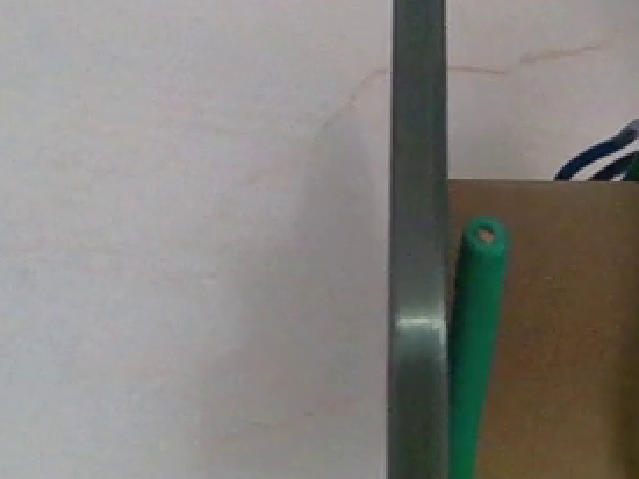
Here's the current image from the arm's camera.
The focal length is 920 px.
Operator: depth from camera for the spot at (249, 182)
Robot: Around 10.8 inches.
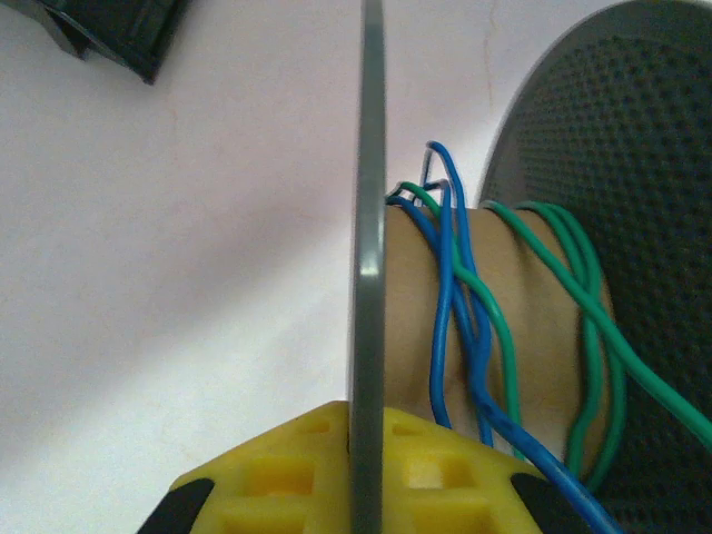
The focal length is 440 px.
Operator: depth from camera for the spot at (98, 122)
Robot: Around 11.8 inches.
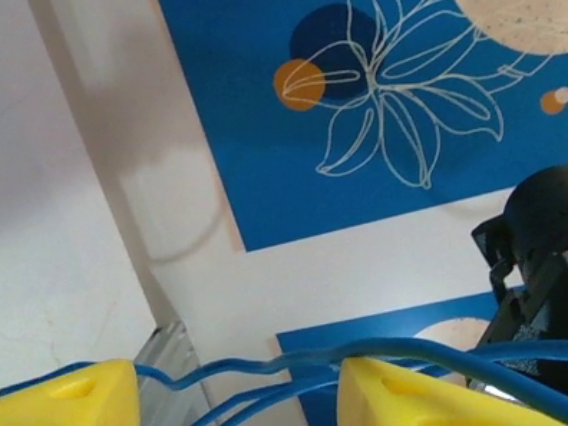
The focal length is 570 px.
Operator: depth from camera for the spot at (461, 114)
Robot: Around 26.1 inches.
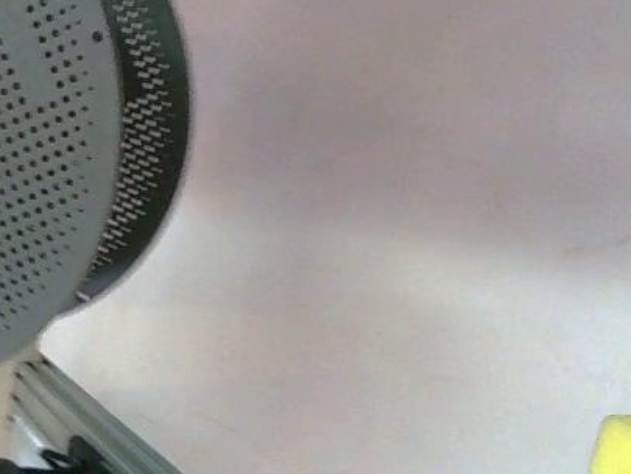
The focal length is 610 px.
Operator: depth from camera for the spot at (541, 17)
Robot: Around 11.5 inches.
